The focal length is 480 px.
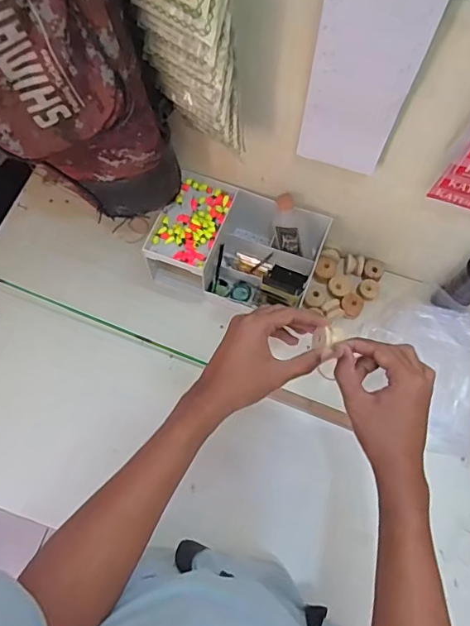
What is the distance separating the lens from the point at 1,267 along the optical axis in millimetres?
728

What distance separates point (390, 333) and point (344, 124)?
1.041 ft

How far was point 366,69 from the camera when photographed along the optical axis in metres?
0.438

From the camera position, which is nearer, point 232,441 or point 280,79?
point 280,79

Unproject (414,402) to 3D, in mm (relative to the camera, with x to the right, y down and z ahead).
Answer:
(154, 76, 412)

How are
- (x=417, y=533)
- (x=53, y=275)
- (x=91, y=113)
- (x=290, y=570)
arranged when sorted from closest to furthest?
(x=417, y=533)
(x=91, y=113)
(x=290, y=570)
(x=53, y=275)

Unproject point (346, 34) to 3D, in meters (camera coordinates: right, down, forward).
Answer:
(0.096, -0.240, 0.409)

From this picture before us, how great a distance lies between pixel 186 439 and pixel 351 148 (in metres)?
0.365

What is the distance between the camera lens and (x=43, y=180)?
788 mm

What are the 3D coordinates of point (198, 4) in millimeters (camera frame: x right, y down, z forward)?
(-29, -241, 372)

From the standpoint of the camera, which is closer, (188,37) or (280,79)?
(188,37)

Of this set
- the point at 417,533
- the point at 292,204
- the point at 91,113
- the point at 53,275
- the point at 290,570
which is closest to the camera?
the point at 417,533

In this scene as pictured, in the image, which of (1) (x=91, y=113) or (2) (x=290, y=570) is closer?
(1) (x=91, y=113)

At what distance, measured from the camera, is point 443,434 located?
0.650 m

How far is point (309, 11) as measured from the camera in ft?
1.396

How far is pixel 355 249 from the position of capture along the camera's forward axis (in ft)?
2.430

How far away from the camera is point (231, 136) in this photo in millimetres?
525

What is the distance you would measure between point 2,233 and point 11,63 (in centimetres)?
40.4

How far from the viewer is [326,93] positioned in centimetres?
48.1

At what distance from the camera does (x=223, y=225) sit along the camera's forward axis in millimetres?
666

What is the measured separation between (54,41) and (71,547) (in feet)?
1.324

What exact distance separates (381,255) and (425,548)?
44.3 cm

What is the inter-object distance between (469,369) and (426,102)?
37.0 cm
